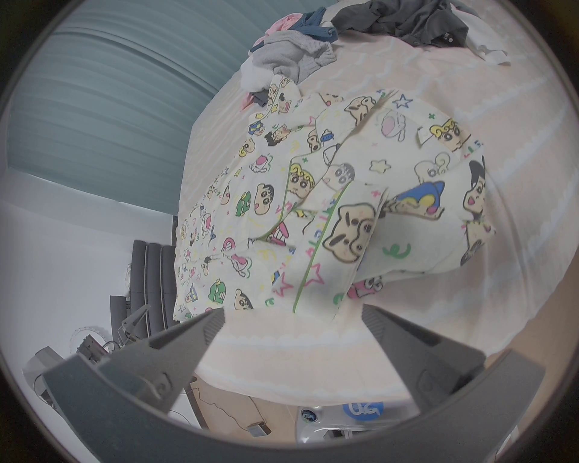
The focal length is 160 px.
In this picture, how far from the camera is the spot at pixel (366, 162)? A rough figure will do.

16 cm.

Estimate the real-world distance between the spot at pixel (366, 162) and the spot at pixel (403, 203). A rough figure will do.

7 cm.

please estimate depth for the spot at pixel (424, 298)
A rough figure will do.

10 cm.

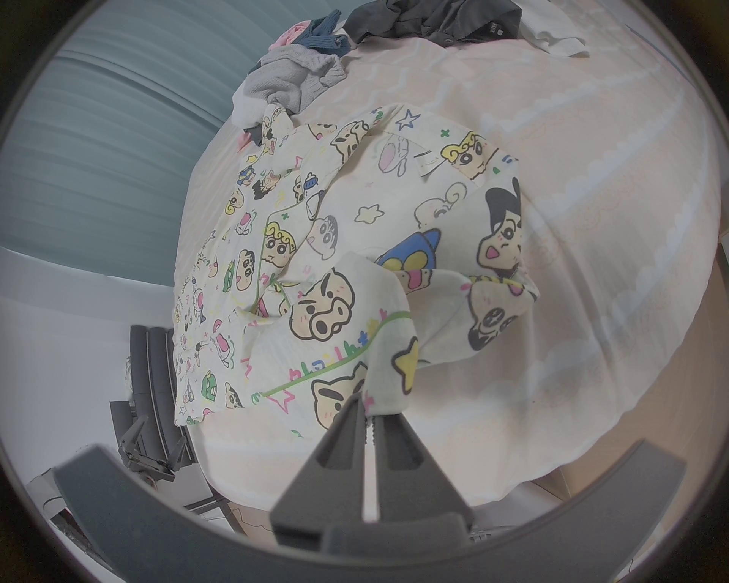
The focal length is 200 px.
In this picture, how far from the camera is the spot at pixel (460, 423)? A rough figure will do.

10 cm.

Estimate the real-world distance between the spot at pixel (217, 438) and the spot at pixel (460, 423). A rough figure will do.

35 cm.

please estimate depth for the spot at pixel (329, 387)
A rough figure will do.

10 cm.

